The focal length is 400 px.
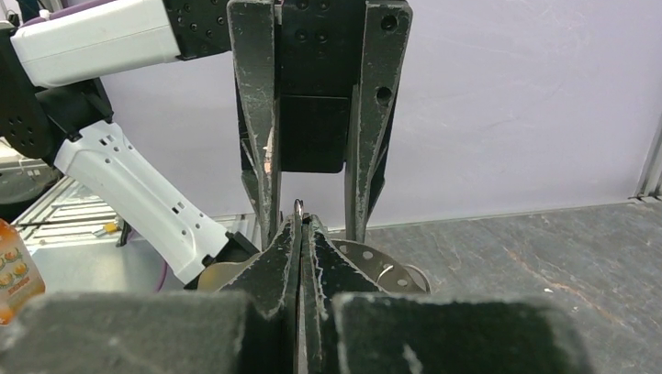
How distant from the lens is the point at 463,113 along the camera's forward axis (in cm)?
71.7

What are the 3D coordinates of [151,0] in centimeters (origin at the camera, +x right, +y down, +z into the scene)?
(-13.3, -13.8, 28.1)

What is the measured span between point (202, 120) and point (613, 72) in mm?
713

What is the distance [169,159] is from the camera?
0.725 m

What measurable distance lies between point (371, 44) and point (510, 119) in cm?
62.6

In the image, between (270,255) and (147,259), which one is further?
(147,259)

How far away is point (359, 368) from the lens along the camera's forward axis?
0.031 metres

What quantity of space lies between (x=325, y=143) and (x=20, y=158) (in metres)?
1.199

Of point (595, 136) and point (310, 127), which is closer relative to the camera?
point (310, 127)

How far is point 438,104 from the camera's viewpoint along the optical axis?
2.315 feet

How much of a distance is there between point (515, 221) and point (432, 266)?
19.8 centimetres

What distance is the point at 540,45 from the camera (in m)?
0.666

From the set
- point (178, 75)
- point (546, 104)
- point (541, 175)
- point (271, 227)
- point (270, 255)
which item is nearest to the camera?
point (270, 255)

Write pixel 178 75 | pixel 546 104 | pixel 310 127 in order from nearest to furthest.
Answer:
pixel 310 127, pixel 178 75, pixel 546 104

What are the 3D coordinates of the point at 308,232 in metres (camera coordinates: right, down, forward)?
(-0.007, 0.014, 0.123)

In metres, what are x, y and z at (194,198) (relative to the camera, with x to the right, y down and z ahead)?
(-0.271, 0.022, 0.770)

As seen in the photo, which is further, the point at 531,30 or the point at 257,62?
the point at 531,30

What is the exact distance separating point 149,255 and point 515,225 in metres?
0.640

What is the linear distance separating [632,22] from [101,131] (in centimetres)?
79.4

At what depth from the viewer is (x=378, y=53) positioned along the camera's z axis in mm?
184

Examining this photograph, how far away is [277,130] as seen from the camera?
187 millimetres

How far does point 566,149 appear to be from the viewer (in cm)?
76.5

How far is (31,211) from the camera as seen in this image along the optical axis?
859 millimetres
